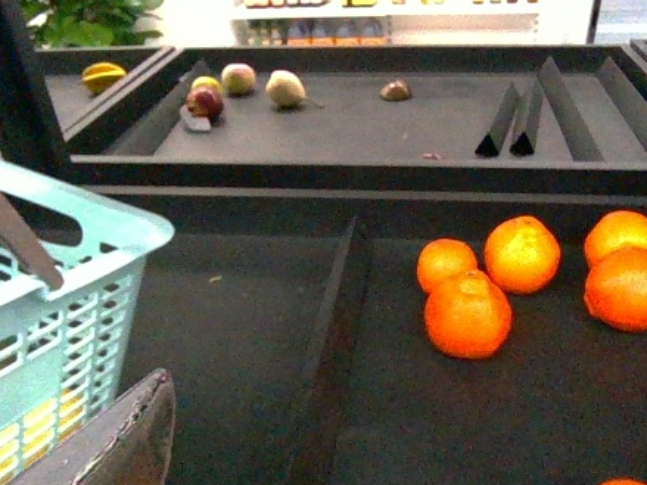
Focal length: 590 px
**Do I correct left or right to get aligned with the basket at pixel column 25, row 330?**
Left

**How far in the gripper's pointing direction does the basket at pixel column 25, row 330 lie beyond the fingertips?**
0.186 m

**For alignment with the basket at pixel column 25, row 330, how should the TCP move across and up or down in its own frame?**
0.198 m to the left, then 0.126 m down

